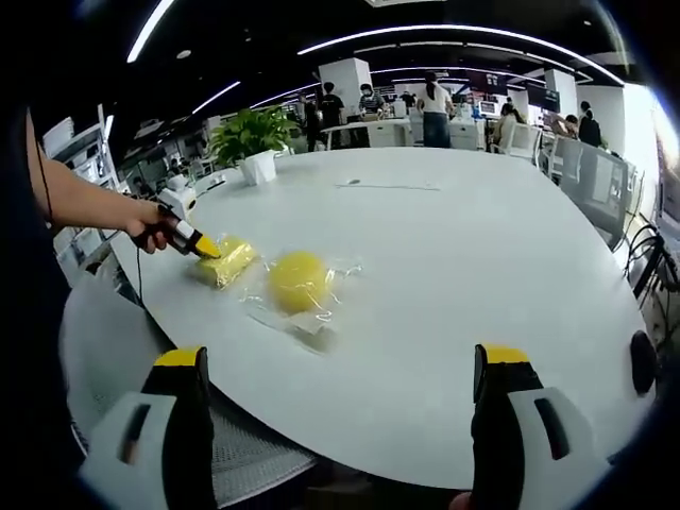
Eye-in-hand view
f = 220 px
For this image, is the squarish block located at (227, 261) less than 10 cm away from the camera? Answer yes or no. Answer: no
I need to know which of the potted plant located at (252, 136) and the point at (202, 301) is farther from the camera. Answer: potted plant located at (252, 136)
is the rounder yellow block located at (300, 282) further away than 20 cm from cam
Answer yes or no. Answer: yes
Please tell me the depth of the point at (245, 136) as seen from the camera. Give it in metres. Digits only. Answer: 0.679
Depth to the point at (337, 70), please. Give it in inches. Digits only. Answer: 151.4
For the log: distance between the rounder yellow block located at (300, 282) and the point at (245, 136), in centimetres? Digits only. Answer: 68.4
